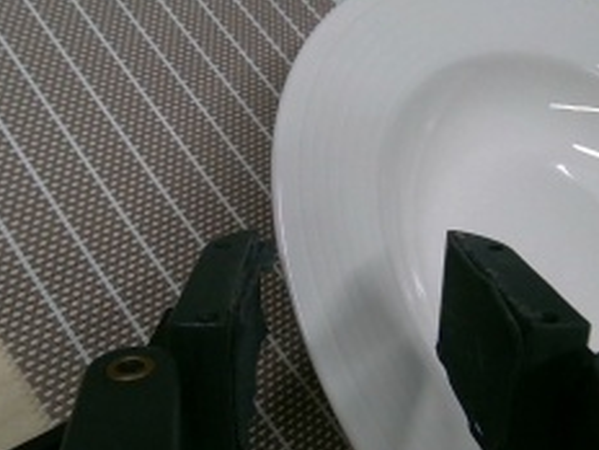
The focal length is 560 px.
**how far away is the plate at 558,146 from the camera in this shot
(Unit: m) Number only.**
0.194

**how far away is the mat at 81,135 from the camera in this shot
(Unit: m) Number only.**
0.151

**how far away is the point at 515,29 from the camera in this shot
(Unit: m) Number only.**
0.189

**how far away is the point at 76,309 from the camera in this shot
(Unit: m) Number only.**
0.128

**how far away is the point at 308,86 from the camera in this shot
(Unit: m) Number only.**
0.137

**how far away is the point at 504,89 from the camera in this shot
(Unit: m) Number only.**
0.187

